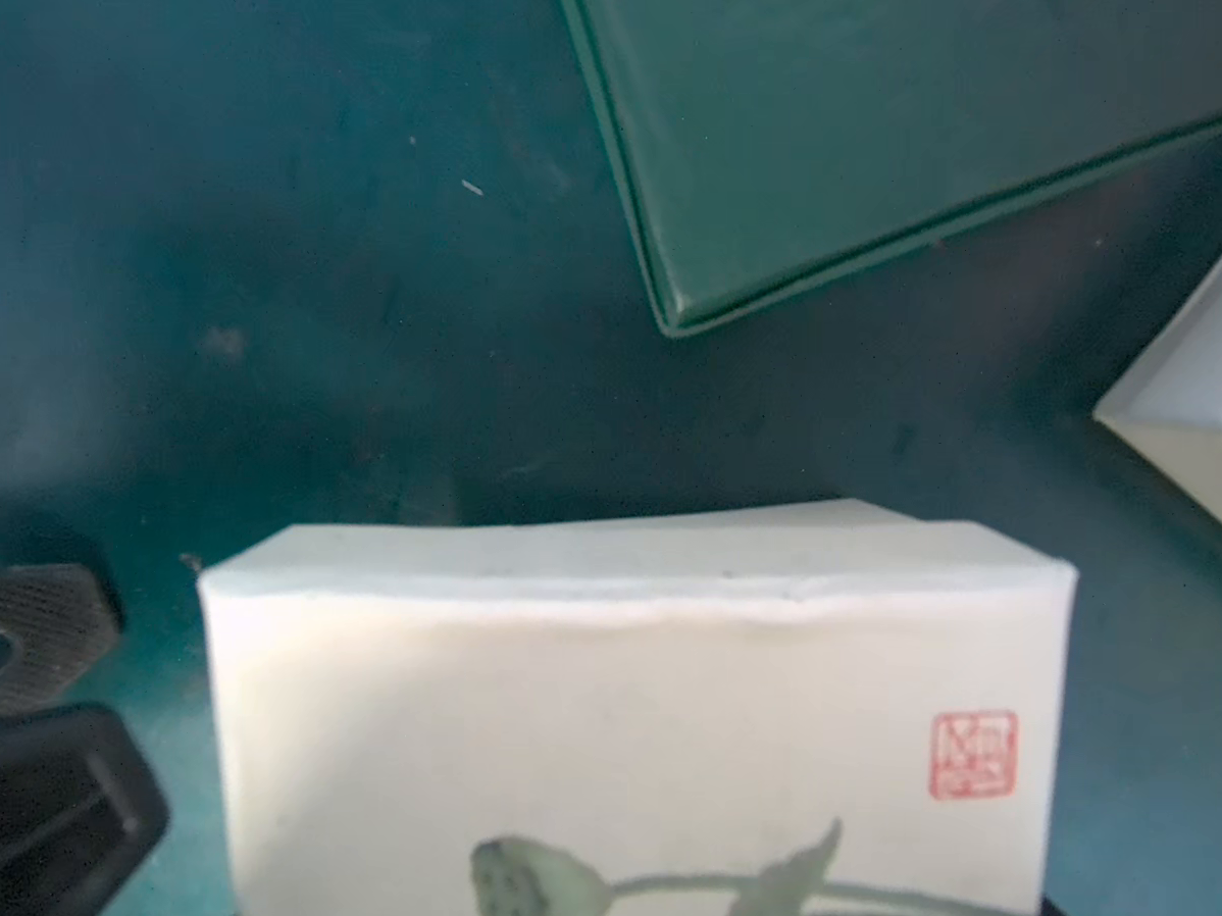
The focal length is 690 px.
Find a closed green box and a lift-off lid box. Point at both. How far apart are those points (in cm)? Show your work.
Closed green box: pixel (919, 89), depth ≈ 8.0 cm
Lift-off lid box: pixel (631, 723), depth ≈ 7.2 cm
Offset across the image ≈ 7.5 cm
Depth offset = 8.0 - 7.2 = 0.8 cm
Distance = sqrt(offset across the image^2 + depth offset^2) = sqrt(7.5^2 + 0.8^2) = 7.5 cm
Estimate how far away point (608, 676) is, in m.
0.07
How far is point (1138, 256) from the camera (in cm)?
11.3
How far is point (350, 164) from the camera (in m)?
0.12
